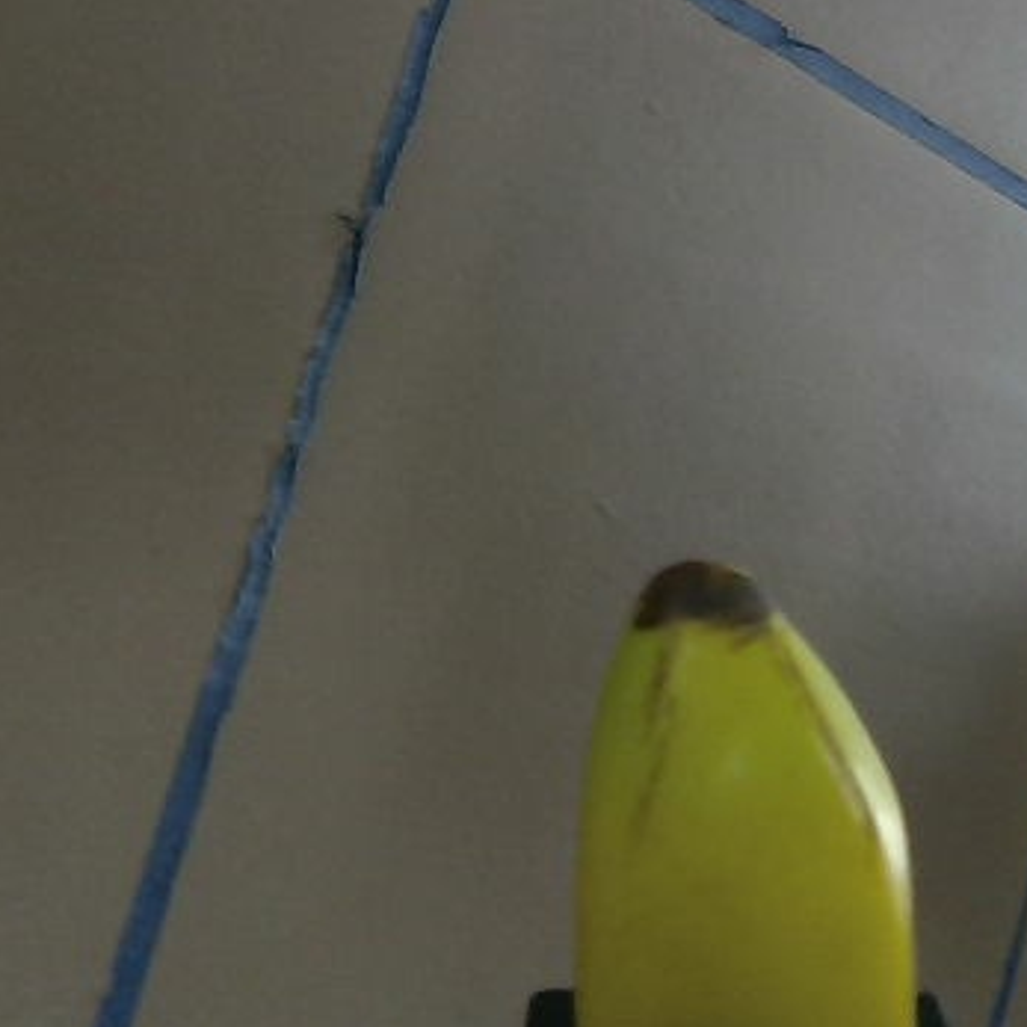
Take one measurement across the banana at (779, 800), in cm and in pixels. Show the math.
Real span ≈ 3.5 cm
Edges: (587, 800), (895, 800)
Span in pixels = 895 − 587 = 308 px
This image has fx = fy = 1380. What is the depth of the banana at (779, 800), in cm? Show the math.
Distance = focal length × real span ÷ span in pixels = 1380 × 3.5 ÷ 308 = 15.7 cm
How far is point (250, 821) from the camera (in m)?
0.365
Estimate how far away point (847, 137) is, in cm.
48.1
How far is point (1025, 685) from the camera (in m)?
0.578
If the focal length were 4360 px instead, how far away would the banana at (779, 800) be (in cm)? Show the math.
Distance = focal length × real span ÷ span in pixels = 4360 × 3.5 ÷ 308 = 49.5 cm
